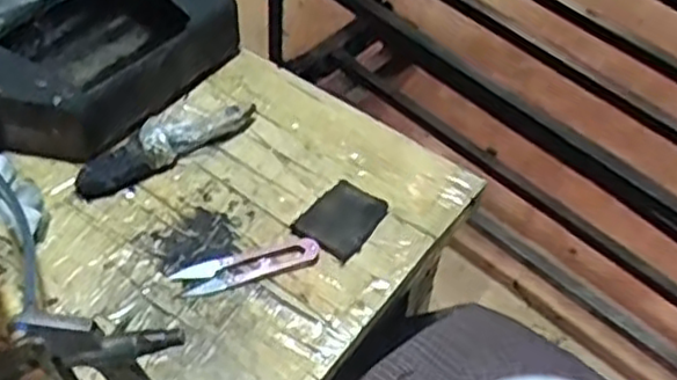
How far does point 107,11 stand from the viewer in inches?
27.36

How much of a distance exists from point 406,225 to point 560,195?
733mm

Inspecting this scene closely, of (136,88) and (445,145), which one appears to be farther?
(445,145)

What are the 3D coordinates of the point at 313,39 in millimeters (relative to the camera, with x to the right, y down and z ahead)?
(-49, -296, 1562)

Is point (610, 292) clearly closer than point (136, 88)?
No

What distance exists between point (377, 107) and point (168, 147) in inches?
27.60

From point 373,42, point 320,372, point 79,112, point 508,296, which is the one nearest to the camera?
point 320,372

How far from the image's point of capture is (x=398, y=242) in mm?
575

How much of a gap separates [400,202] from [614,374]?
684 millimetres

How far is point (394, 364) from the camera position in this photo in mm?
570

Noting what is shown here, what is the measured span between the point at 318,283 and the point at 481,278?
66.2 centimetres

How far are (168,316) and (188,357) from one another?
35mm

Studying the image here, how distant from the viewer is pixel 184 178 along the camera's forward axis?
0.607 metres

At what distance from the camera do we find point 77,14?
0.676m

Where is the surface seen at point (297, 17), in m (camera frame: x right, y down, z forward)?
(-0.080, -0.334, 1.538)

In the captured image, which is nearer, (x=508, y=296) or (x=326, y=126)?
(x=326, y=126)

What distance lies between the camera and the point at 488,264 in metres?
1.172

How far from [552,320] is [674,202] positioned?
37.4cm

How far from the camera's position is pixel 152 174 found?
1.972ft

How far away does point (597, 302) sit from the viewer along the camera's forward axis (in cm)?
101.4

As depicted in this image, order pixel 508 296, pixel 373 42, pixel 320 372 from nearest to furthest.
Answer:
pixel 320 372, pixel 508 296, pixel 373 42

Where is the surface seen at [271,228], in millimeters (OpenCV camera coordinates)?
(-49, 29, 582)

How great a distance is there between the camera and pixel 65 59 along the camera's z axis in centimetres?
66.8
